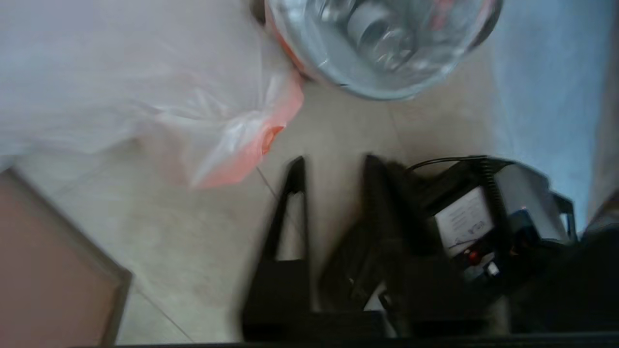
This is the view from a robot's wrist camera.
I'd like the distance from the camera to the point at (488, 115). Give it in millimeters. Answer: 813 mm
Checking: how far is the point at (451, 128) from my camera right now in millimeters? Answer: 778 mm
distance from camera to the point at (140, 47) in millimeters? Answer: 303 mm
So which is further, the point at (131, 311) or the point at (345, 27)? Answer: the point at (131, 311)
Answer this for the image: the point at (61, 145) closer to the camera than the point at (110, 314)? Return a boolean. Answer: true
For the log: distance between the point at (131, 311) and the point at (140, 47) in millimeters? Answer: 487 mm
